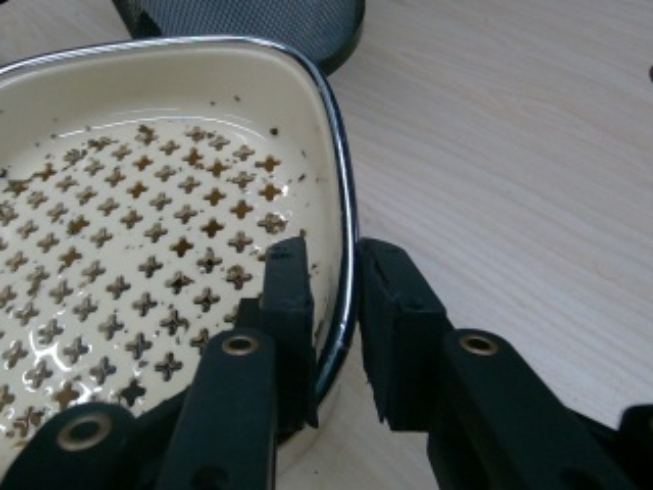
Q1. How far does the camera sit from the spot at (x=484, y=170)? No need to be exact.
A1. 11 inches

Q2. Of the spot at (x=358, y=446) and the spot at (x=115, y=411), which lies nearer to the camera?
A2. The spot at (x=115, y=411)

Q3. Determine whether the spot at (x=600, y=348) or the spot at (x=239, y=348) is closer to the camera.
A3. The spot at (x=239, y=348)

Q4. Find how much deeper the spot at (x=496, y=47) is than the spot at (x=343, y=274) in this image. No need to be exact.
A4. 9 inches

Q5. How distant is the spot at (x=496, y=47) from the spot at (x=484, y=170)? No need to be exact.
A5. 5 inches

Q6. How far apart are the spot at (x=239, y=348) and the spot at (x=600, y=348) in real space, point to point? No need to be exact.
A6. 8 inches

